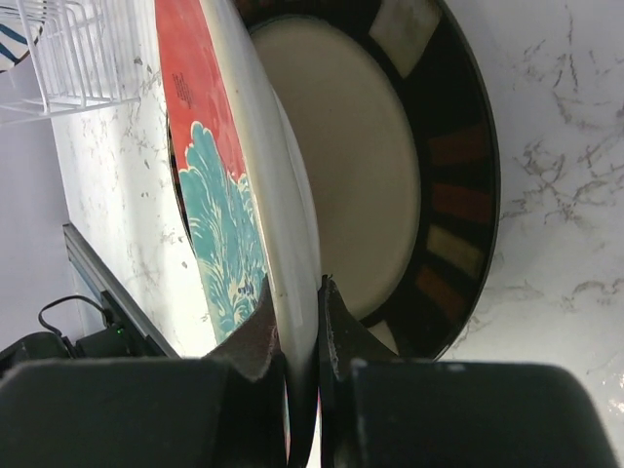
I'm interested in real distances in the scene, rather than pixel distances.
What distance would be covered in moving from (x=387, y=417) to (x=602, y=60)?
13.1 cm

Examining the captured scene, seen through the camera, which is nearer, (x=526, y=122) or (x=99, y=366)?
(x=99, y=366)

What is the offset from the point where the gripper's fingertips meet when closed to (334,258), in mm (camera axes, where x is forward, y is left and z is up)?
(41, -14, 9)

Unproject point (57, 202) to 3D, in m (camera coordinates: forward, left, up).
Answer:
(0.701, 0.470, 0.061)

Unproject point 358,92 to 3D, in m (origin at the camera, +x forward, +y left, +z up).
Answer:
(0.165, -0.021, 0.062)

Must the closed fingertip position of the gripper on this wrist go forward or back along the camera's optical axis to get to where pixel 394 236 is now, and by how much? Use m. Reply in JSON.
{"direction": "forward", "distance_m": 0.021}

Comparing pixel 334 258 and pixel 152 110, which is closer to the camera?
pixel 334 258

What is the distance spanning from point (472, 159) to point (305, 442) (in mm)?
109

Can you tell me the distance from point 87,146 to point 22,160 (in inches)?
9.66

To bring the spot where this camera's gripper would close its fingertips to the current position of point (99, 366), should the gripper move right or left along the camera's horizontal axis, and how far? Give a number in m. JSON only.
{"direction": "left", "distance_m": 0.017}

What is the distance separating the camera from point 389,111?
0.520 ft

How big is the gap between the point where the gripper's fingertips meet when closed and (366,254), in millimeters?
43

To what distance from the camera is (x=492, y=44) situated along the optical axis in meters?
0.130

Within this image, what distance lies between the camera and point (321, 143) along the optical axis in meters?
0.180

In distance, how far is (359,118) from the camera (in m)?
0.168

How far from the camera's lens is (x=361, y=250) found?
181mm

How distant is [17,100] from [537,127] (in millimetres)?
734

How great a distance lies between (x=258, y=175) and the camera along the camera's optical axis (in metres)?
0.087

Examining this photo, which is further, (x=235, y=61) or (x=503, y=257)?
(x=503, y=257)

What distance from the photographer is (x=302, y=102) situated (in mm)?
179

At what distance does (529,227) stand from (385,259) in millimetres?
60

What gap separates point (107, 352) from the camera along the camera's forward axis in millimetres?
513

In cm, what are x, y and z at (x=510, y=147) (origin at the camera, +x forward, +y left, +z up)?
(13.4, -7.1, 3.1)

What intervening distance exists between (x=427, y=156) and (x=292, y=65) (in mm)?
76

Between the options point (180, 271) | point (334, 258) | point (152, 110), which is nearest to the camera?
point (334, 258)

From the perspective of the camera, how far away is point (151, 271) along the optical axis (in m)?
0.432

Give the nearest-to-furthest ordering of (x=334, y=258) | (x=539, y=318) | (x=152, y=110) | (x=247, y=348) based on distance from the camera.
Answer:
(x=247, y=348)
(x=539, y=318)
(x=334, y=258)
(x=152, y=110)
